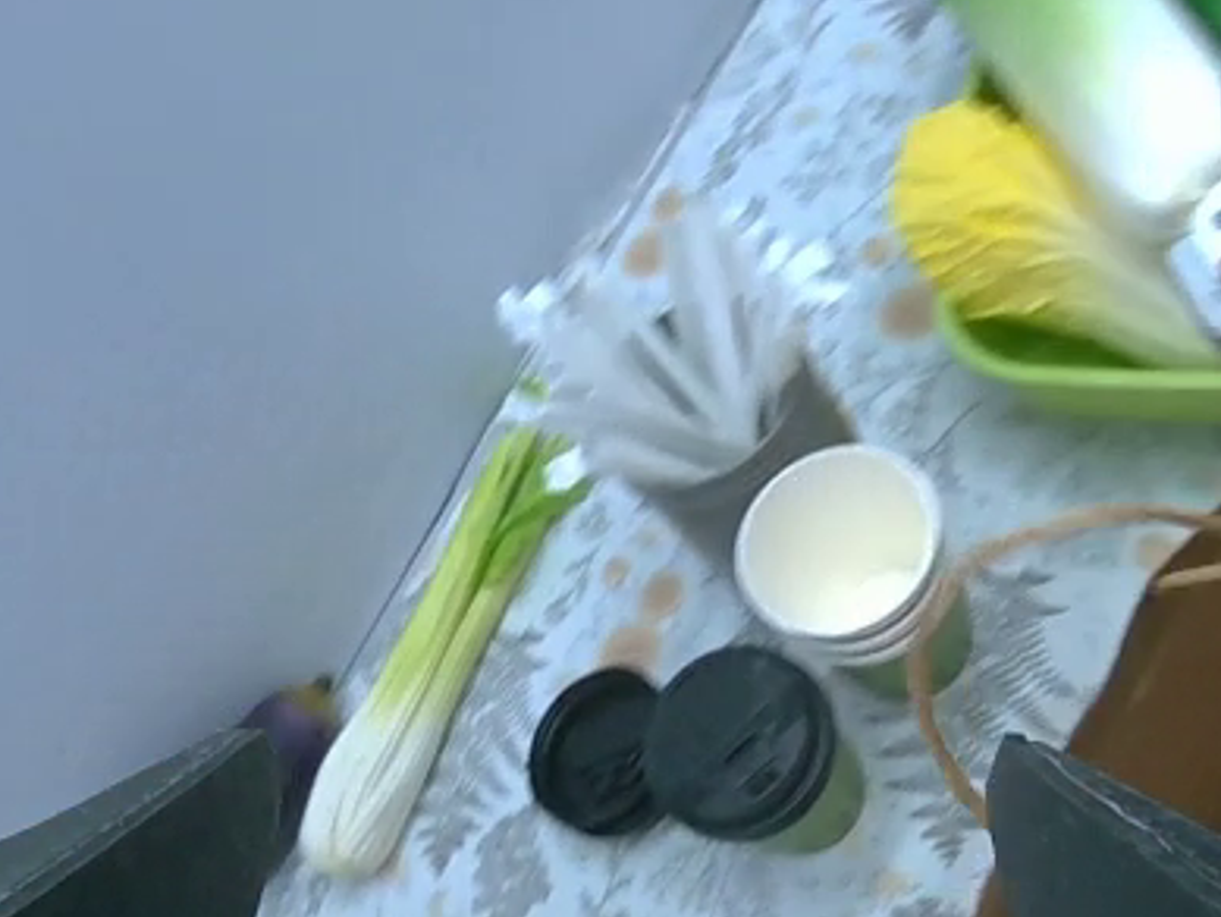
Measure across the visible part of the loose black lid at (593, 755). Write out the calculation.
Actual size: about 9.0 cm
Endpoints: (590, 677), (598, 837)
Size in pixels = sqrt((598 - 590)^2 + (837 - 677)^2) = 160 px
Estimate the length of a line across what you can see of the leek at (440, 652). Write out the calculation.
Actual size: about 5.0 cm
Endpoints: (400, 631), (472, 670)
Size in pixels = sqrt((472 - 400)^2 + (670 - 631)^2) = 82 px
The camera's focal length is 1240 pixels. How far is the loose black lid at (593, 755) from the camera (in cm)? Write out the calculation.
Depth = focal length * actual size / size in pixels = 1240 * 9.0 / 160 = 69.8 cm
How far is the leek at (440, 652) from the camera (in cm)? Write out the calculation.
Depth = focal length * actual size / size in pixels = 1240 * 5.0 / 82 = 75.6 cm
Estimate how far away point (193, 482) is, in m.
0.704
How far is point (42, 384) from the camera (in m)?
0.621
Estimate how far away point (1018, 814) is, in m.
0.142
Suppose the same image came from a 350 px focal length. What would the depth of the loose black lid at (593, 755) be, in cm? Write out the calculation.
Depth = focal length * actual size / size in pixels = 350 * 9.0 / 160 = 19.7 cm
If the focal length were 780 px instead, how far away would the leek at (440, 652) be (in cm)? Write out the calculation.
Depth = focal length * actual size / size in pixels = 780 * 5.0 / 82 = 47.6 cm
